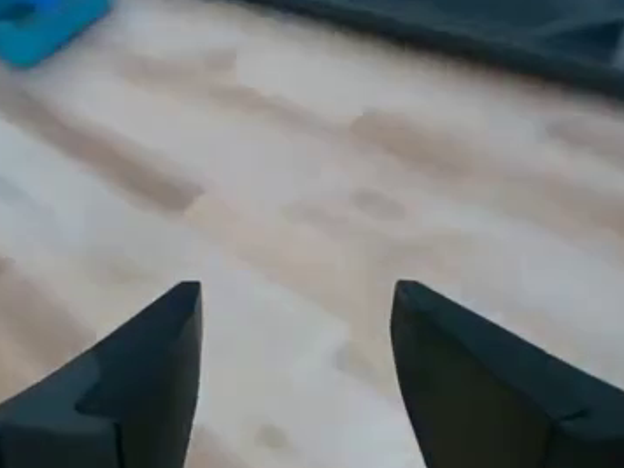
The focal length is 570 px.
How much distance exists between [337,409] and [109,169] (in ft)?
0.868

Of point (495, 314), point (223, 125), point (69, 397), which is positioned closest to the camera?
point (69, 397)

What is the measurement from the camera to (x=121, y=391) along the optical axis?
0.064 m

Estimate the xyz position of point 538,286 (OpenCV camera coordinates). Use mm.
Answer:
(121, 28, 325)

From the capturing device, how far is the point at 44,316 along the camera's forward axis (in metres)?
0.364

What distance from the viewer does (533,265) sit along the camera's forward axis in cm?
33.3

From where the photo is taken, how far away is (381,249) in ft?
1.165

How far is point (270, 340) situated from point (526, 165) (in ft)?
0.640

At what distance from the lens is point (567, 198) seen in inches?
14.03

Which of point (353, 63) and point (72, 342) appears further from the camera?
point (353, 63)

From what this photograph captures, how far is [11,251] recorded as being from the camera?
1.327ft

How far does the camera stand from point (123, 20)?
22.78 inches

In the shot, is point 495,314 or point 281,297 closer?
point 495,314

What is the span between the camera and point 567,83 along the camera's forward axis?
408mm

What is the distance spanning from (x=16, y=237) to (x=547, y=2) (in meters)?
0.840

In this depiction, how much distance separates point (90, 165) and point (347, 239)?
0.227 m

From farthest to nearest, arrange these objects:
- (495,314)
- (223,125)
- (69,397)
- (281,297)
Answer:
1. (223,125)
2. (281,297)
3. (495,314)
4. (69,397)

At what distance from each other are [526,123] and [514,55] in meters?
0.060

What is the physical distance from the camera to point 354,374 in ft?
1.016

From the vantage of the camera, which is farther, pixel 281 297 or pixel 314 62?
pixel 314 62

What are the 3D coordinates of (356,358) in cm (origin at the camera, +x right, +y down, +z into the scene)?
(2.3, 6.7, 31.5)

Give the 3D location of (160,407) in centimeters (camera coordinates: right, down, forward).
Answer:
(-2.0, 2.3, 7.5)

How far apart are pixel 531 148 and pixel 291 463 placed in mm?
246
